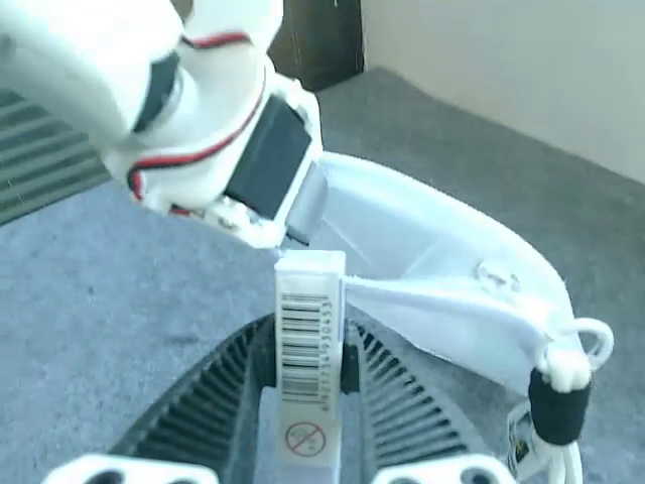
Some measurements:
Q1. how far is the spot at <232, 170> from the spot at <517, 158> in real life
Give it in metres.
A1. Around 0.449 metres

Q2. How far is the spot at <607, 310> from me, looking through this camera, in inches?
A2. Around 13.8 inches

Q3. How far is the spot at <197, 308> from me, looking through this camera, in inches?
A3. Around 15.7 inches

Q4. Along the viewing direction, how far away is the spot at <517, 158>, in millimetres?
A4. Around 514 millimetres

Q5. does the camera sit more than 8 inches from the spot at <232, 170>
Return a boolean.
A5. False

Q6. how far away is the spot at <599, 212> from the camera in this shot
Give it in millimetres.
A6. Around 433 millimetres

